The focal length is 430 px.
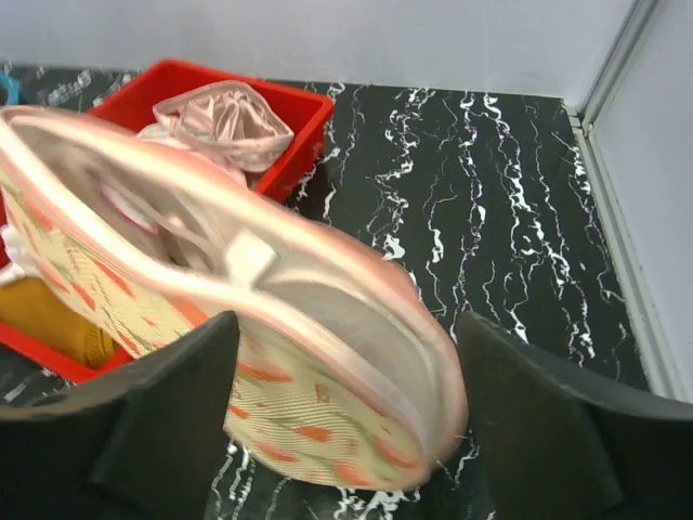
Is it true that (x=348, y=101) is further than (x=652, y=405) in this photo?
Yes

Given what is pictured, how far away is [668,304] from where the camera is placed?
0.476 meters

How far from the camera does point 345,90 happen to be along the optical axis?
714mm

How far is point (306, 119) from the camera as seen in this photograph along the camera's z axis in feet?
1.904

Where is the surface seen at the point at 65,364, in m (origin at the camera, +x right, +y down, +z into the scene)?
(-0.232, 0.081, 0.341)

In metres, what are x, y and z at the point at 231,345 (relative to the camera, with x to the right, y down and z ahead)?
(-0.039, 0.026, 0.139)

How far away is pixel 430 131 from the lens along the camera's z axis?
2.123 feet

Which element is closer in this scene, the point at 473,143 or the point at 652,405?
the point at 652,405

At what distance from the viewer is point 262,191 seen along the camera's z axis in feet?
1.511

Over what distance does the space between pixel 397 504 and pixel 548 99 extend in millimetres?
654

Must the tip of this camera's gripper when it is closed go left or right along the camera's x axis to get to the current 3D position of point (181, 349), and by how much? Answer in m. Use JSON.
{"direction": "left", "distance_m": 0.040}

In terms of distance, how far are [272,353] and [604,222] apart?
514 mm

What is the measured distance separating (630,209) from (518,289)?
0.778ft

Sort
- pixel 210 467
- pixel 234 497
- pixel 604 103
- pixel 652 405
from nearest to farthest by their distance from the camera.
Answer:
pixel 652 405
pixel 210 467
pixel 234 497
pixel 604 103

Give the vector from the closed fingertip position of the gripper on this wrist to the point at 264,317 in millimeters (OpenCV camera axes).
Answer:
(-30, 0, 8)

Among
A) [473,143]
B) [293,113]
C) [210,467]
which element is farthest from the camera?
[473,143]

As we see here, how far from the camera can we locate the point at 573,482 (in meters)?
0.073

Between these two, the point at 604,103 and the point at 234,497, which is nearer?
the point at 234,497

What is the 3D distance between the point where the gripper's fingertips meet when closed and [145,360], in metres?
0.068

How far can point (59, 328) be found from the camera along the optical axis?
1.367 ft

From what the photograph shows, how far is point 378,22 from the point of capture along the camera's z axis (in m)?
0.647

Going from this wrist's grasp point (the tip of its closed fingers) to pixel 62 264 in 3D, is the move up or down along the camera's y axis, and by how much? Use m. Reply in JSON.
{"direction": "up", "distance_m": 0.019}

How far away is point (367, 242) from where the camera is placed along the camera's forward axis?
51.8 centimetres

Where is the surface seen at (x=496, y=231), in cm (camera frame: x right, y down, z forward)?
(18.1, -4.2, 52.6)

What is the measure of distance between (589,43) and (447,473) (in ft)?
2.113

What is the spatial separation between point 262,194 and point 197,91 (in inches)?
10.52

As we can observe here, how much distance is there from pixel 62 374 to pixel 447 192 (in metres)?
0.468
